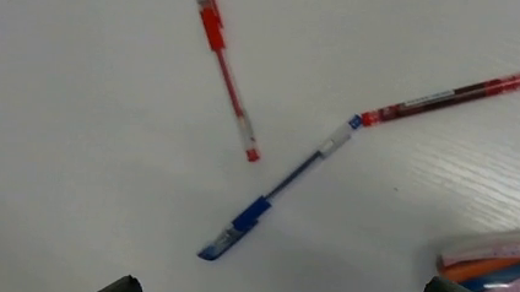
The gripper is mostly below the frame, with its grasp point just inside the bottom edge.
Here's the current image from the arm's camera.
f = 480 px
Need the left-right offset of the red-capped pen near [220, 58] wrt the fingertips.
4.5 cm to the left, more or less.
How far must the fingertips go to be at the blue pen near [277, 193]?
My estimate: 18.8 cm.
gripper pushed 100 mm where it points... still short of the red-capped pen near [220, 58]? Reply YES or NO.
YES
